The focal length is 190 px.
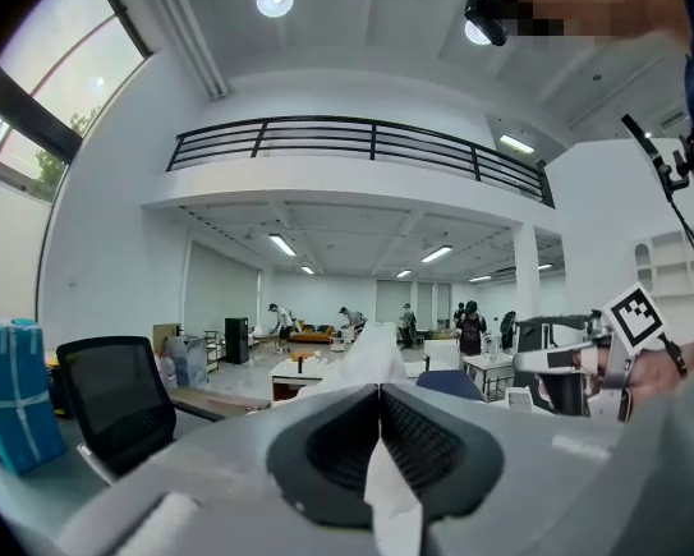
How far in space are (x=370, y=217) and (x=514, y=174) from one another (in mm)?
2519

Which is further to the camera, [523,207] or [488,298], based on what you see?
[488,298]

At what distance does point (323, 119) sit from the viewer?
2.226 metres

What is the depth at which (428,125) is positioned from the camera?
2.351m

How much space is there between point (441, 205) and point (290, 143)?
2.056 m

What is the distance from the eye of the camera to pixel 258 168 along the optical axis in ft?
6.570

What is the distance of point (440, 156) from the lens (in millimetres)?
2212

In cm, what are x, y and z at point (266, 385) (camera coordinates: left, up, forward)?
(134.5, -171.4, 280.9)

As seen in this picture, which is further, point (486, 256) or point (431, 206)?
point (486, 256)

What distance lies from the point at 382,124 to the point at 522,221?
2293mm

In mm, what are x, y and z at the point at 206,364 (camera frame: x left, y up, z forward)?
(2364, -1391, 2717)

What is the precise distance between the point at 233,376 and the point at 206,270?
6.998 feet

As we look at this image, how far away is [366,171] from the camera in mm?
1967

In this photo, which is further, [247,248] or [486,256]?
[247,248]

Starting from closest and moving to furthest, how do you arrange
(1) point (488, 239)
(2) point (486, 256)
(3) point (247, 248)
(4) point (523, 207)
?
1. (4) point (523, 207)
2. (1) point (488, 239)
3. (2) point (486, 256)
4. (3) point (247, 248)

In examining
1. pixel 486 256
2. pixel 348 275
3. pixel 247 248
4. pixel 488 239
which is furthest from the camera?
pixel 348 275

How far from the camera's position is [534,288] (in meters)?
1.773

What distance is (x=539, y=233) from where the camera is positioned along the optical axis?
2.026 metres

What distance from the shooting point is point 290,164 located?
6.544 feet

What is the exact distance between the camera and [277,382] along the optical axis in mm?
1690

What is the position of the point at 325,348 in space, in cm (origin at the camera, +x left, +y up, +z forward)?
(68.4, -211.2, 561.7)

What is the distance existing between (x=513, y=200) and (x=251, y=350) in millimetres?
6379

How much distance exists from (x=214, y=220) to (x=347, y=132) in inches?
108.95
